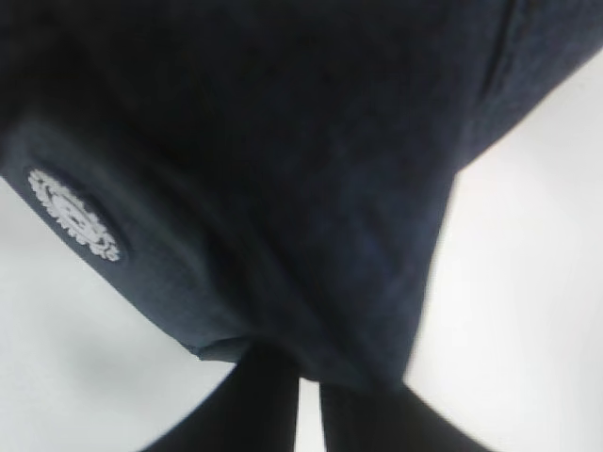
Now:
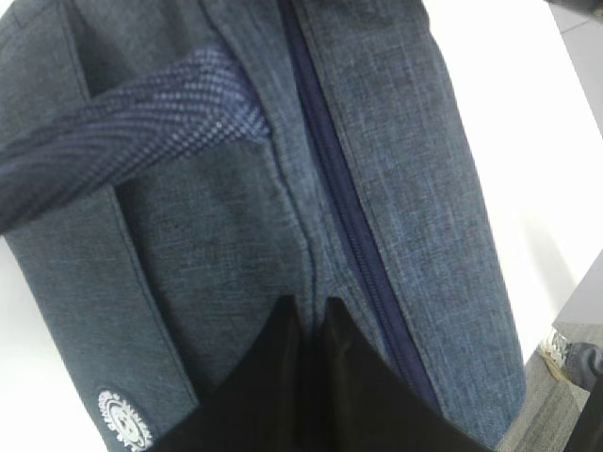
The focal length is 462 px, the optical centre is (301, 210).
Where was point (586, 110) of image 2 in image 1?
out of view
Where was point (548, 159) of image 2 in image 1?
out of view
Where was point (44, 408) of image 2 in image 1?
[59, 310]
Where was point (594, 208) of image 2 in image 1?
out of view
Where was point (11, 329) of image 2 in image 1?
[17, 204]
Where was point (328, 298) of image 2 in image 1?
moved
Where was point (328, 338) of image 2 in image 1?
on the gripper
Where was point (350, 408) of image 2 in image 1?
on the gripper
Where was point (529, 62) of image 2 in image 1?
out of view
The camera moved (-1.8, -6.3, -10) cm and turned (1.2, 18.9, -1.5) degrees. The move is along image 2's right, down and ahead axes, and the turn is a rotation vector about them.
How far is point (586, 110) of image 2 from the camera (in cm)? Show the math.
Match in image 1: out of view, so can't triangulate
Estimated depth ~ 65.0 cm
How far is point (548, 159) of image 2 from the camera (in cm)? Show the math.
Match in image 1: out of view, so can't triangulate
Estimated depth ~ 57.3 cm
